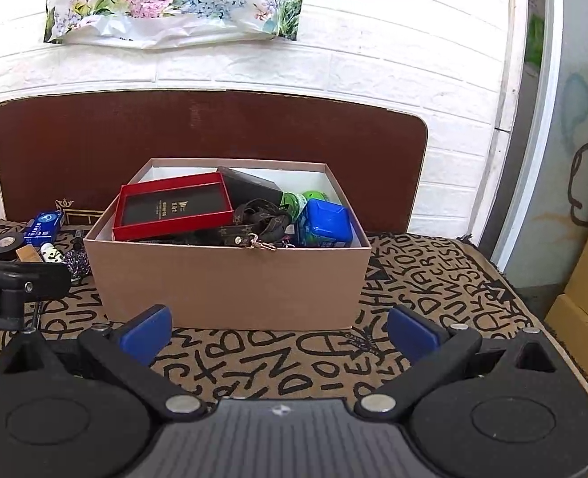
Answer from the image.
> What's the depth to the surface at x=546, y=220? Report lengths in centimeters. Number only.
73.9
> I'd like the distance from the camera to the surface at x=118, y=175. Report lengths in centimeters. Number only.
52.4
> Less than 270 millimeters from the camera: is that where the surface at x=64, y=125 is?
Nope.
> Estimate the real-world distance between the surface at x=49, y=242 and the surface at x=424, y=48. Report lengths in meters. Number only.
0.757
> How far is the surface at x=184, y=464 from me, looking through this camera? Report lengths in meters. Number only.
0.041
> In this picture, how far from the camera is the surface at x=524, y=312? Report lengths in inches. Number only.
16.8
